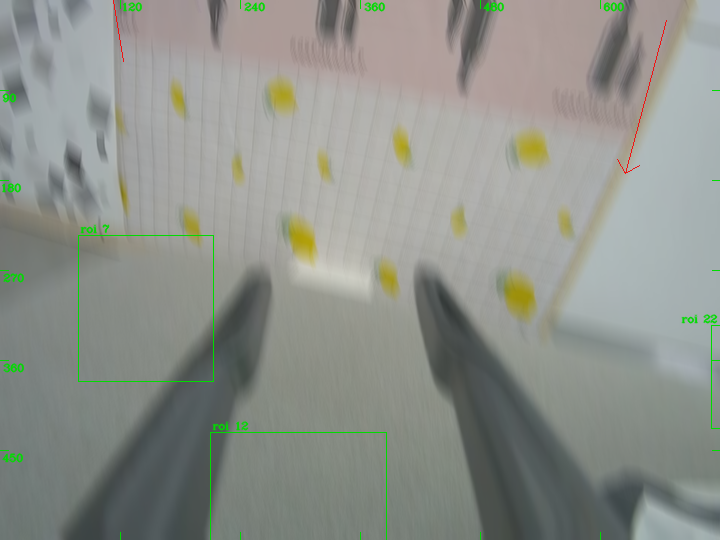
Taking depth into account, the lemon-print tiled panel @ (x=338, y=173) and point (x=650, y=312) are 0.985 meters apart.
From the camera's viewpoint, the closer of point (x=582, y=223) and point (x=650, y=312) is point (x=582, y=223).
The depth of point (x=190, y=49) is 0.843 meters.
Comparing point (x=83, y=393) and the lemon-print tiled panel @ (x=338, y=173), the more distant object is the lemon-print tiled panel @ (x=338, y=173).
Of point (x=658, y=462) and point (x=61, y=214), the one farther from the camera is point (x=61, y=214).
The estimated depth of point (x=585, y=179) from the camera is 0.848 meters.
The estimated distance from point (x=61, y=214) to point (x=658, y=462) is 1.489 meters.
